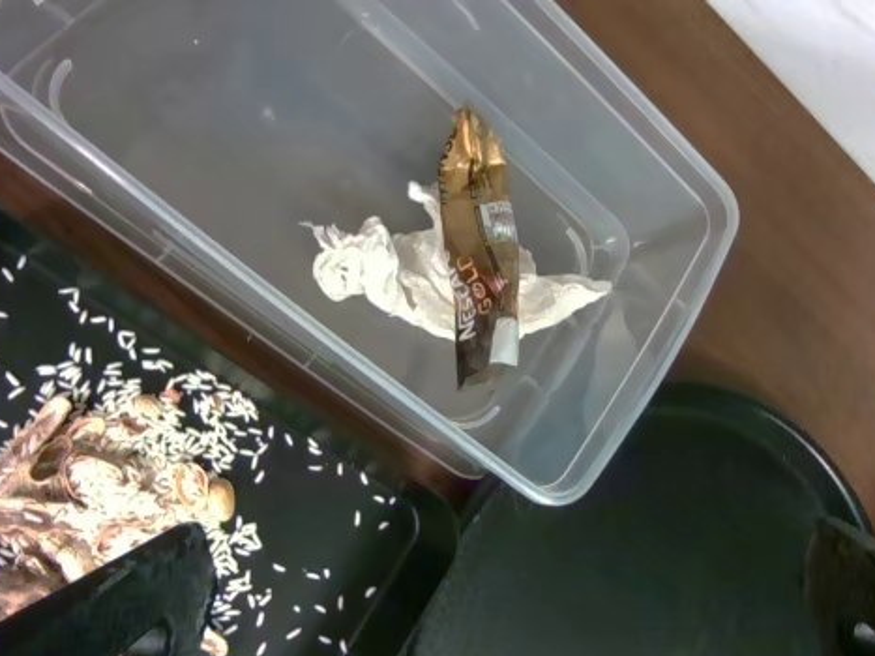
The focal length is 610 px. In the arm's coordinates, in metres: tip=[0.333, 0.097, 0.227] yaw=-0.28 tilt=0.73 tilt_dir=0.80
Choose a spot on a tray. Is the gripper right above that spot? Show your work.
Tray: pixel (351, 523)
Spot straight below the gripper: (331, 477)
Error right in the image ≈ 0.012 m
Error up in the image ≈ -0.024 m
Image right, in the arm's axes = (cos(yaw), sin(yaw)) = (cos(-0.28), sin(-0.28)) = (0.961, -0.276)
Image up, in the arm's axes = (-sin(yaw), cos(yaw)) = (0.276, 0.961)
Move = error right · image right + error up · image up = 0.012 · (0.961, -0.276) + (-0.024) · (0.276, 0.961) = (0.005, -0.026) m
Target = tip + move = (0.333, 0.097) + (0.005, -0.026) = (0.338, 0.071) m
Length of the move = √(0.005² + (-0.026)²) = 0.026 m
Lined up (within 0.02 m)? 0.026 ≥ 0.02, so no
